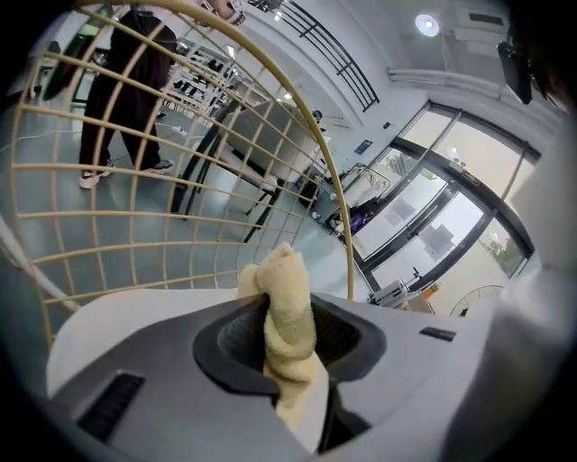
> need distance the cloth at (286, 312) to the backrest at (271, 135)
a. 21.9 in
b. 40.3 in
a. 21.9 in
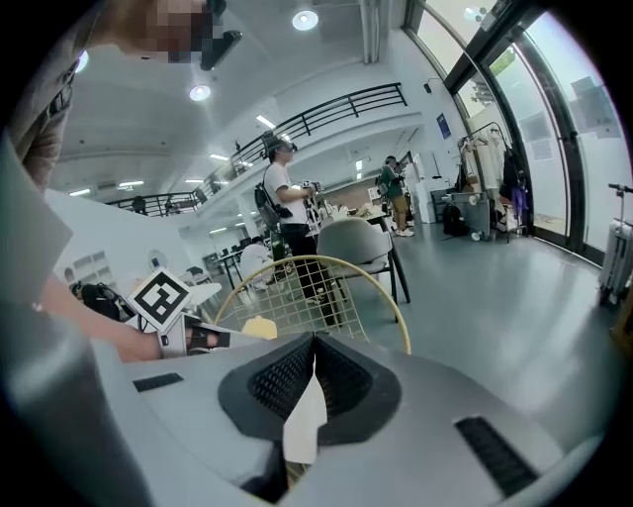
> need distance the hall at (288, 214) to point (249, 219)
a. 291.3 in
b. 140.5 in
b. 140.5 in
